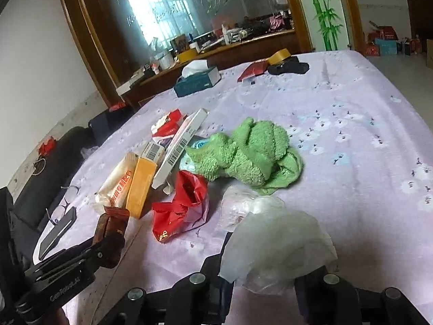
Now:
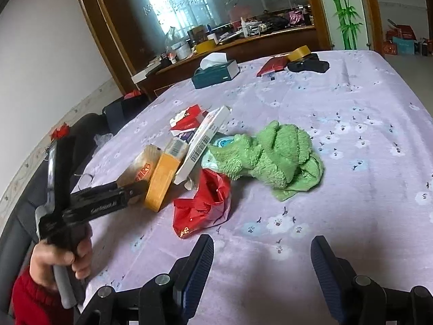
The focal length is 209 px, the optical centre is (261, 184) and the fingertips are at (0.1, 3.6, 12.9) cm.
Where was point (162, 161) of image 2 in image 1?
[139, 165]
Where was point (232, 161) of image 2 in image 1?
[207, 160]
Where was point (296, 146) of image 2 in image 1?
[271, 141]
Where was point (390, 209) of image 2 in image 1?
[376, 200]
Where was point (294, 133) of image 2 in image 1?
[269, 128]
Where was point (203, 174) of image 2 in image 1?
[180, 176]
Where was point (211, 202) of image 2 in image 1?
[188, 204]
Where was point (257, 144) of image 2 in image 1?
[233, 141]
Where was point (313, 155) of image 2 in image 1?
[291, 151]
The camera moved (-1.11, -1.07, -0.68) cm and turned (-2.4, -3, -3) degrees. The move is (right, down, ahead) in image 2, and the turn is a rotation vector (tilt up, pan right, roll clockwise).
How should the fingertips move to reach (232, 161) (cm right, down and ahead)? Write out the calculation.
Same point in image 1: (207, 160)
Lens distortion: small
With the camera's turn undone = (207, 160) rotated by (2.4, 3, 3) degrees = (220, 149)
Parallax in x = 220 − 232 = -12 px
Pixels from centre = 220 − 261 = -41 px
Depth = (focal length × move right − pixels from centre × move ahead) / parallax = (209 × (-1.11) − (-41) × (-0.68)) / (-12) = (-231.99 − 27.88) / (-12) = -259.87 / (-12) = 21.7 cm
Right of the camera = (x − centre x) × depth / focal length = (232 − 261) × 21.7 / 209 = -3.0 cm
Down from the camera = (y − centre y) × depth / focal length = (161 − 184) × 21.7 / 209 = -2.4 cm
From the fingertips = (right, down, depth) − fingertips = (-3.0, -2.4, 21.7) − (0.1, 3.6, 12.9) = (-3.1, -6.0, 8.8) cm
Is that point where the fingertips would close? no
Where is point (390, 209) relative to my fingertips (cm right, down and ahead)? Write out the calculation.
Same point in image 1: (376, 200)
Lens distortion: too large to triangulate
Depth ≈ 17.3 cm
Right of the camera ≈ 12.4 cm
Down from the camera ≈ 2.4 cm
From the fingertips = (right, down, depth) − fingertips = (12.4, 2.4, 17.3) − (0.1, 3.6, 12.9) = (12.3, -1.2, 4.4) cm
Is that point where the fingertips would close? no
